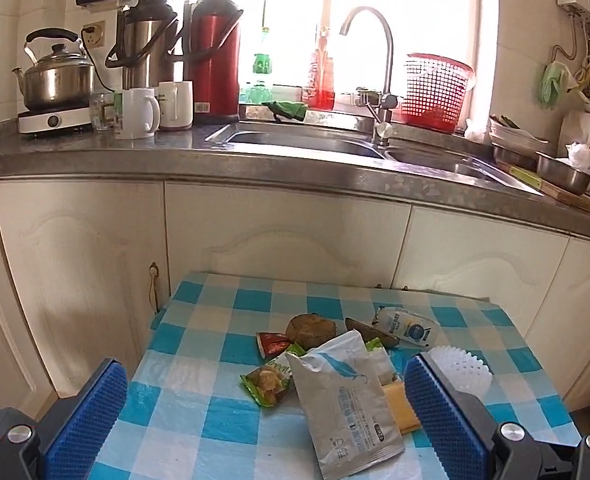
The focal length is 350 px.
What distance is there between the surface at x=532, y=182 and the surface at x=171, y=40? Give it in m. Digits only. 0.974
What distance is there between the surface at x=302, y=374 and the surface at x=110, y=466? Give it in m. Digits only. 0.210
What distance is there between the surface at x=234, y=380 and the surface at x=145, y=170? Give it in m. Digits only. 0.338
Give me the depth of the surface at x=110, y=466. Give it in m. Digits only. 0.233
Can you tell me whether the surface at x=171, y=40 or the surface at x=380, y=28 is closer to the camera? surface at x=171, y=40
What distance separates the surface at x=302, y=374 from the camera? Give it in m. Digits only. 0.315
